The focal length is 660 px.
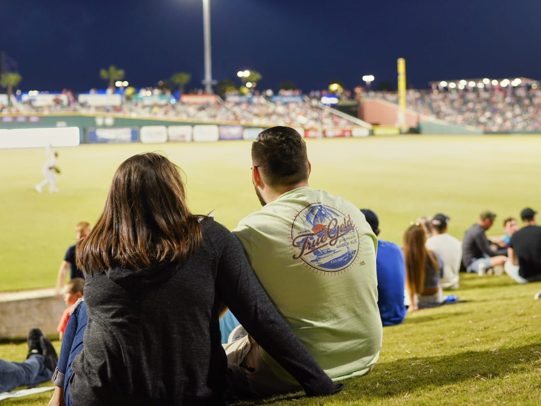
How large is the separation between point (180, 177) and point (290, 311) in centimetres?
76

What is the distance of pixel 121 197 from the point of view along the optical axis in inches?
108

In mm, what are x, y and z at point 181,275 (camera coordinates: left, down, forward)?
(362, 296, 2718)

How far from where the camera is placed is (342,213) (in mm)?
3001

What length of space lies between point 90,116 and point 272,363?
37.4 metres

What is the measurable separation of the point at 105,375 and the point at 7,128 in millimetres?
28346

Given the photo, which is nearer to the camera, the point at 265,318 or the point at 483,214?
the point at 265,318

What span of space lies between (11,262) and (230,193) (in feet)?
25.9

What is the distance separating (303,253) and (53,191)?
1742 cm

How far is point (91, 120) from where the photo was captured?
38386 mm

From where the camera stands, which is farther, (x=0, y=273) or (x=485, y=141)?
(x=485, y=141)

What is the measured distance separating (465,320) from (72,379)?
13.9 ft

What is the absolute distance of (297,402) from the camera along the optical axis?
2.89 metres

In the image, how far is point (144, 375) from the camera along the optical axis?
8.98ft

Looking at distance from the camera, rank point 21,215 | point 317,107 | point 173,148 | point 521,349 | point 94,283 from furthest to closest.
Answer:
point 317,107, point 173,148, point 21,215, point 521,349, point 94,283

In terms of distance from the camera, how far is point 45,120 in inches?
1311

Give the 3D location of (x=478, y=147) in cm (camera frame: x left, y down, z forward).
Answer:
(-1211, -322, 3797)

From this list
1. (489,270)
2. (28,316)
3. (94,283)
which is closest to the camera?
(94,283)

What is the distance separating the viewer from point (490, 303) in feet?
24.7

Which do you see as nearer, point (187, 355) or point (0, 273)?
point (187, 355)

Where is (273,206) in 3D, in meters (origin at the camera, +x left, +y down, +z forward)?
(-0.01, 0.01, 2.95)

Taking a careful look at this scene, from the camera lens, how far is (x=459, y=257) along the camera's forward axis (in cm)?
943

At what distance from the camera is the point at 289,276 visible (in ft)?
9.48
